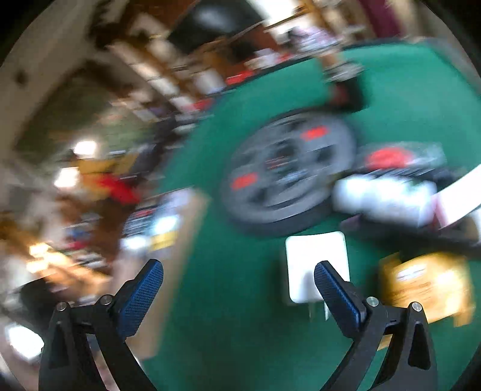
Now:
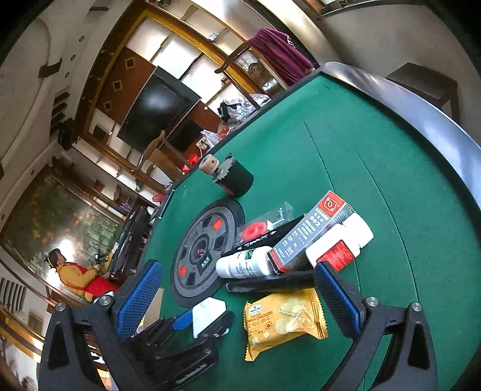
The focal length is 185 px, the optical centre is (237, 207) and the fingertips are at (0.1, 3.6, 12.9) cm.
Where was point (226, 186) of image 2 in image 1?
[344, 90]
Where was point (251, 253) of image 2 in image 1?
[414, 189]
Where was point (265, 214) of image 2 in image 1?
[402, 143]
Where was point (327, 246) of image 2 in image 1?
out of view
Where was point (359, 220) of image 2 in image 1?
out of view
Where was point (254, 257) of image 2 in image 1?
[417, 195]
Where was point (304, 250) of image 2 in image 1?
[473, 212]
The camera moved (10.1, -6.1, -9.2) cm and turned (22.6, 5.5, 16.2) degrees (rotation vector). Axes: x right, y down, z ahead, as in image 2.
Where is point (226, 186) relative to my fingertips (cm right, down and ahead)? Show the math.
In image 1: (344, 90)
Lens distortion: too large to triangulate
Depth ≈ 32.8 cm
Right of the camera ≈ -2.0 cm
Down from the camera ≈ -3.9 cm
Offset = (right, down, depth) − fingertips = (-2.0, -3.9, 32.8) − (0.1, 3.6, 12.9) = (-2.1, -7.5, 19.9) cm
Is that point where the fingertips would close? no
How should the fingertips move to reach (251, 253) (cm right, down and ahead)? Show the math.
In image 1: (414, 189)
Lens distortion: too large to triangulate
Depth ≈ 19.3 cm
Right of the camera = (x − centre x) × depth / focal length = (251 − 237) × 19.3 / 185 = 1.5 cm
Down from the camera = (y − centre y) × depth / focal length = (253 − 207) × 19.3 / 185 = 4.8 cm
Offset = (right, down, depth) − fingertips = (1.5, 4.8, 19.3) − (0.1, 3.6, 12.9) = (1.4, 1.2, 6.4) cm
Is that point where the fingertips would close? no
